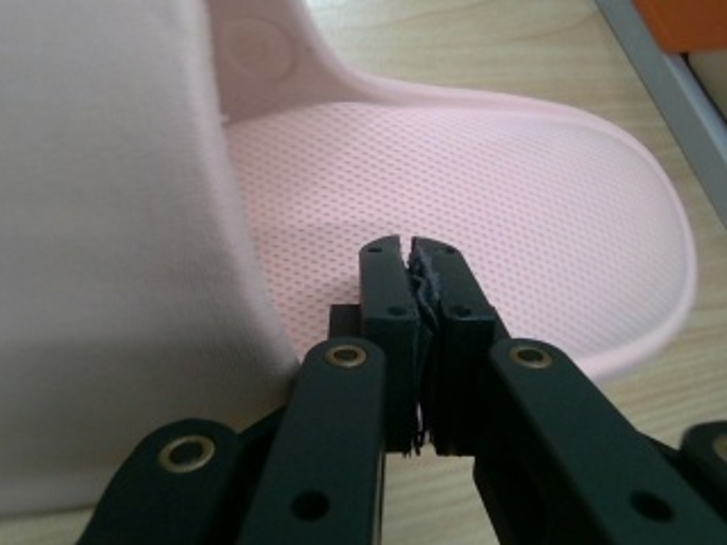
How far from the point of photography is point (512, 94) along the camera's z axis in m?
0.183

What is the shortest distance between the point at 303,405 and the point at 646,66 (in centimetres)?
21.7

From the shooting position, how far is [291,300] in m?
0.116

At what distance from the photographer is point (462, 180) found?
0.148 m

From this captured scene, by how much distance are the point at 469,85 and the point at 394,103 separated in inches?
1.70

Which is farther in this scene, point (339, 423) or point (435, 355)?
point (435, 355)

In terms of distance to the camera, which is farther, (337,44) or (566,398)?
(337,44)

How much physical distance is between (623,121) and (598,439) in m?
0.179

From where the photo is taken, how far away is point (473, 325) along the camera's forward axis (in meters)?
0.080

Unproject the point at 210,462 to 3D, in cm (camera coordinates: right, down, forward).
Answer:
(-1.8, 2.2, 5.6)

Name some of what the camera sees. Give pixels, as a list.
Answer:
- mesh insole (464, 180)

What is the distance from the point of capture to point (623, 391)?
0.154m

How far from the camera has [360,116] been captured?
0.143 meters

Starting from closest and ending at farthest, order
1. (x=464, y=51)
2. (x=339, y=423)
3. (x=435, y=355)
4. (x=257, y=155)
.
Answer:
(x=339, y=423)
(x=435, y=355)
(x=257, y=155)
(x=464, y=51)

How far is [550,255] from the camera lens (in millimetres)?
148

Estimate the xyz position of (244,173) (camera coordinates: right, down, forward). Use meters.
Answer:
(-0.031, -0.026, 0.127)

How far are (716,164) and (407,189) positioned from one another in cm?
13.6

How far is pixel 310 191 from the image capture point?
13.0 cm
